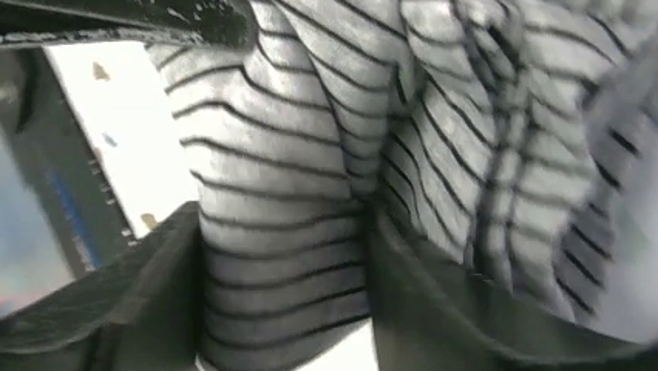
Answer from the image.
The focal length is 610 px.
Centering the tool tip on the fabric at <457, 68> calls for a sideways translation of 0.029 metres right.
